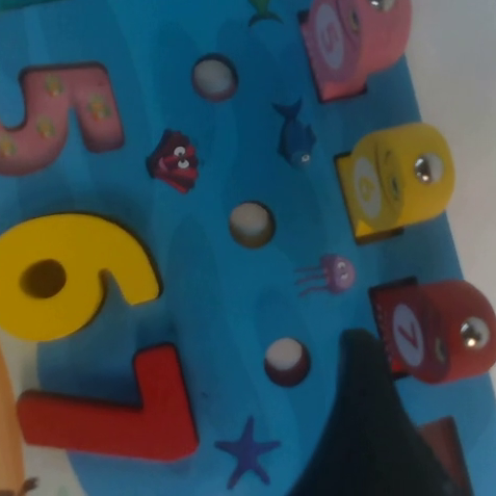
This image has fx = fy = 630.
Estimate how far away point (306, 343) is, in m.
0.17
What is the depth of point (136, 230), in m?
0.16
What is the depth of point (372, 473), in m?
0.07
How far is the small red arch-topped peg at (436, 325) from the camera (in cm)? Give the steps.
Real size: about 2.3 cm
Edge pixels: (428, 284), (448, 382)
Size in pixels = sqrt((448 - 428)^2 + (382 - 284)^2) = 100 px
Distance from the camera = focal length * real size / size in pixels = 630 * 2.3 / 100 = 14.5 cm
